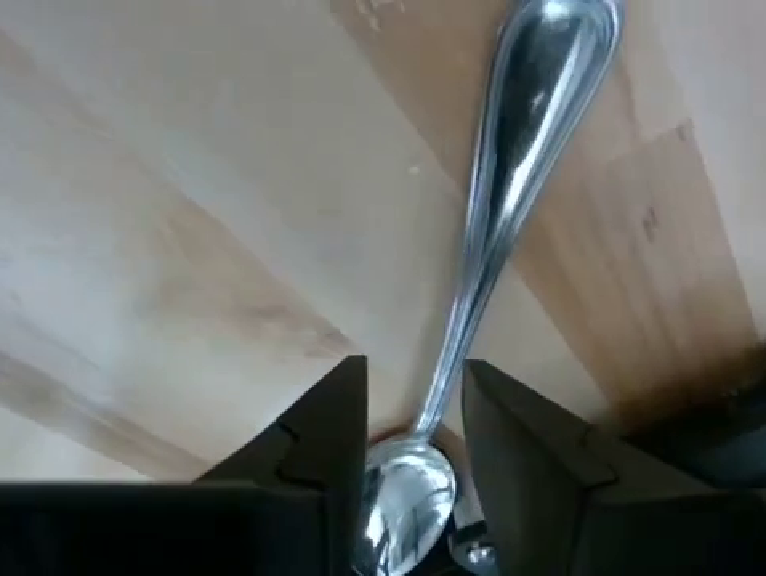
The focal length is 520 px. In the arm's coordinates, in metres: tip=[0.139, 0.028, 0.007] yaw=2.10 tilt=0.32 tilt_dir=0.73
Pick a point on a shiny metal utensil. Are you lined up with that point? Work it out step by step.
Shiny metal utensil: pixel (558, 34)
Spot straight below the gripper: (406, 308)
Offset right in the picture ≈ 0.023 m
Offset up in the picture ≈ 0.062 m
Picture right, in the arm's axes = (cos(yaw), sin(yaw)) = (cos(2.10), sin(2.10)) = (-0.505, 0.863)
Picture up, in the arm's axes = (-sin(yaw), cos(yaw)) = (-0.863, -0.505)
Move = offset right × picture right + offset up × picture up = 0.023 × (-0.505, 0.863) + 0.062 × (-0.863, -0.505) = (-0.065, -0.011) m
Target = tip + move = (0.139, 0.028) + (-0.065, -0.011) = (0.074, 0.017) m
Distance to move = √((-0.065)² + (-0.011)²) = 0.066 m
Lined up (within 0.02 m)? 0.066 ≥ 0.02, so no
